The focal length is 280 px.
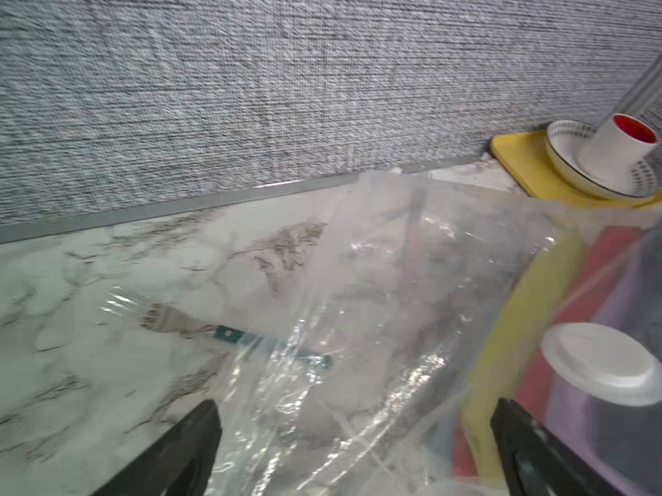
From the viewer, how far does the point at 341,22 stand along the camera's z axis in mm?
307

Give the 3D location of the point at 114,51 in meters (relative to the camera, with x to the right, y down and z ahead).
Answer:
(-0.190, -0.162, 0.268)

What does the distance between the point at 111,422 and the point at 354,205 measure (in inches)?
12.45

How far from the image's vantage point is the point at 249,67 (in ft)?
1.012

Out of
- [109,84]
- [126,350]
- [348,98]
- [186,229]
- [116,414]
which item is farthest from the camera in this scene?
[348,98]

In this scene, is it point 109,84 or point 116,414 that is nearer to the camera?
point 116,414

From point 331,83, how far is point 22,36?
267 millimetres

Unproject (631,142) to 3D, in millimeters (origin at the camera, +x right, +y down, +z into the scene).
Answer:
(491, -162, 422)

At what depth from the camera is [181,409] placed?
0.240 metres

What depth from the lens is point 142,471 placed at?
6.6cm

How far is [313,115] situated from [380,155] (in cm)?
13.2

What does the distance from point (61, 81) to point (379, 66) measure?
0.318 meters

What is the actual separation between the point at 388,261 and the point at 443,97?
0.259m

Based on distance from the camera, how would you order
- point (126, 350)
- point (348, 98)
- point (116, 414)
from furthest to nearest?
point (348, 98), point (126, 350), point (116, 414)

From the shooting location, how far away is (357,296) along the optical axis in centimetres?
31.4

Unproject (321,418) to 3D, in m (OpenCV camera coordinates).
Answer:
(-0.007, 0.141, 0.246)

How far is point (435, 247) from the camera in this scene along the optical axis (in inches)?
14.40

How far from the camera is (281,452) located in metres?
0.230

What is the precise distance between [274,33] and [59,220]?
0.304 m

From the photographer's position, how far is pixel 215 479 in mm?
218

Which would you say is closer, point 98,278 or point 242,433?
point 242,433

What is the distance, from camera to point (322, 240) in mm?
352

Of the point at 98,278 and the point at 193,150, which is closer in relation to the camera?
the point at 98,278
